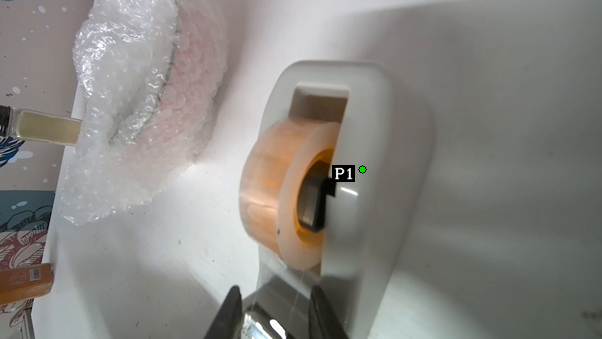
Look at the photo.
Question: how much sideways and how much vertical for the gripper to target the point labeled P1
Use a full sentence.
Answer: Getting the TCP in line with the point labeled P1 takes 1.0 inches to the right and 2.0 inches up.

